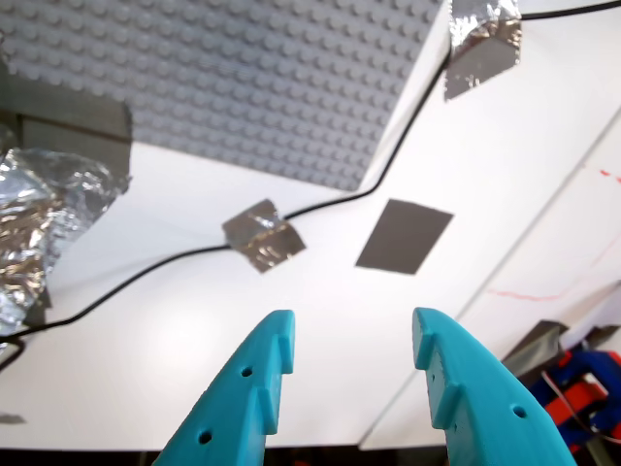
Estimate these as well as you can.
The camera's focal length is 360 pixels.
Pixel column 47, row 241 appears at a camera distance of 184 millimeters.
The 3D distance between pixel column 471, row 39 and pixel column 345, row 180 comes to 83 millimeters.
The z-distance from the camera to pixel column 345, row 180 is 197 millimeters.
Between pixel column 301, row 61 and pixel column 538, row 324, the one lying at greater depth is pixel column 538, row 324.
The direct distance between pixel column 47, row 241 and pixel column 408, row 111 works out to 190 millimeters.
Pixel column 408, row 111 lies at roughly 180 millimeters from the camera.
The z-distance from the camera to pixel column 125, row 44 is 141 millimeters.
